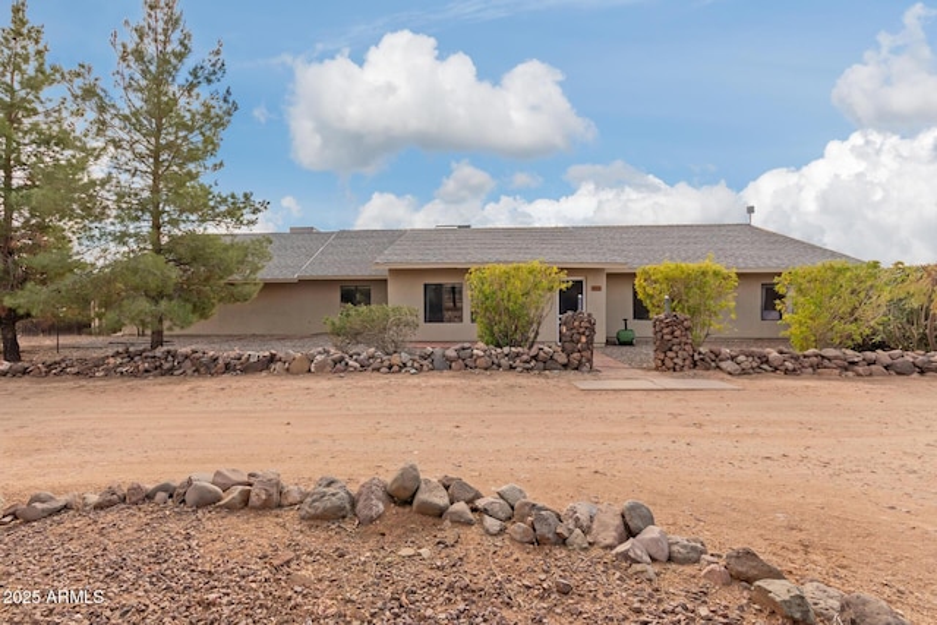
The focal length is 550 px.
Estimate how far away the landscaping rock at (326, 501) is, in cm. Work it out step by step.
Edge pixels: (298, 508), (353, 508)
True span ≈ 35.7 cm
Span in the image = 353 - 298 = 55 px
Distance from the camera = focal length * true span / span in the image = 550 * 35.7 / 55 = 357.0 cm
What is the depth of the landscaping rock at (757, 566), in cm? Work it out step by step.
Edge pixels: (734, 548), (778, 579)
True span ≈ 28.2 cm
Span in the image = sqrt((778 - 734)^2 + (579 - 548)^2) = 54 px
Distance from the camera = focal length * true span / span in the image = 550 * 28.2 / 54 = 287.2 cm
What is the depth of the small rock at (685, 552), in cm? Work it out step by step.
Edge pixels: (668, 550), (706, 550)
True span ≈ 21.6 cm
Span in the image = 706 - 668 = 38 px
Distance from the camera = focal length * true span / span in the image = 550 * 21.6 / 38 = 312.6 cm
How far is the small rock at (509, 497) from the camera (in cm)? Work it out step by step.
Edge pixels: (496, 491), (527, 497)
True span ≈ 21.5 cm
Span in the image = sqrt((527 - 496)^2 + (497 - 491)^2) = 32 px
Distance from the camera = focal length * true span / span in the image = 550 * 21.5 / 32 = 369.5 cm
